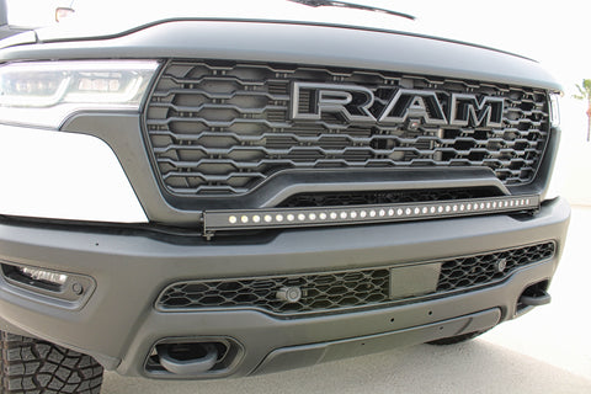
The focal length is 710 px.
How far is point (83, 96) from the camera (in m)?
1.695
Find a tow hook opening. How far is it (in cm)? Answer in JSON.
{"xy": [193, 357], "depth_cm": 189.0}
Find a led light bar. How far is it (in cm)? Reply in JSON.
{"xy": [361, 213], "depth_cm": 187.4}
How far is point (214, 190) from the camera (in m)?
1.798
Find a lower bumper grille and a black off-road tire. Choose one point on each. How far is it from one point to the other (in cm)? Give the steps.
Lower bumper grille: at (345, 286), depth ≈ 192.6 cm
Black off-road tire: at (457, 339), depth ≈ 288.1 cm
Offset in the image plane ≈ 62.0 cm
Depth offset = 288.1 − 192.6 = 95.5 cm
Distance = √(offset in the image plane² + depth offset²) = √(62.0² + 95.5²) = 113.9 cm
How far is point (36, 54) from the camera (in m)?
1.730
